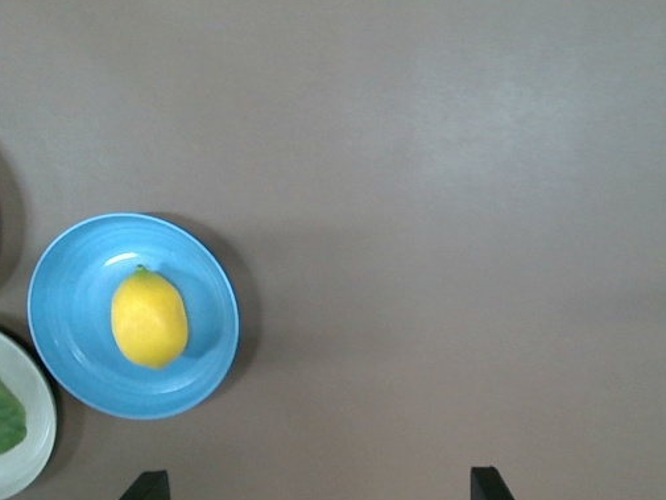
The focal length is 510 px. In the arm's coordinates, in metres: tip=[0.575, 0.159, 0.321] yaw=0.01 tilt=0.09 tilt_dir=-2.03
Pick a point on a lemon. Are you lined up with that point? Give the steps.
Lemon: pixel (149, 318)
Spot straight below the gripper: (354, 286)
Error right in the picture ≈ -0.167 m
Error up in the picture ≈ -0.013 m
Picture right, in the arm's axes = (cos(yaw), sin(yaw)) = (cos(0.01), sin(0.01)) = (1.000, 0.010)
Picture up, in the arm's axes = (-sin(yaw), cos(yaw)) = (-0.010, 1.000)
Move = error right × picture right + error up × picture up = -0.167 × (1.000, 0.010) + (-0.013) × (-0.010, 1.000) = (-0.167, -0.015) m
Target = tip + move = (0.575, 0.159) + (-0.167, -0.015) = (0.408, 0.144) m
Length of the move = √((-0.167)² + (-0.015)²) = 0.168 m
Lined up (within 0.02 m)? 0.168 ≥ 0.02, so no
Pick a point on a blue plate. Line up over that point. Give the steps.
Blue plate: pixel (75, 359)
Spot straight below the gripper: (354, 286)
Error right in the picture ≈ -0.263 m
Error up in the picture ≈ -0.063 m
Picture right, in the arm's axes = (cos(yaw), sin(yaw)) = (cos(0.01), sin(0.01)) = (1.000, 0.010)
Picture up, in the arm's axes = (-sin(yaw), cos(yaw)) = (-0.010, 1.000)
Move = error right × picture right + error up × picture up = -0.263 × (1.000, 0.010) + (-0.063) × (-0.010, 1.000) = (-0.262, -0.066) m
Target = tip + move = (0.575, 0.159) + (-0.262, -0.066) = (0.313, 0.093) m
Length of the move = √((-0.262)² + (-0.066)²) = 0.270 m
Lined up before the move (within 0.02 m)? 0.270 ≥ 0.02, so no
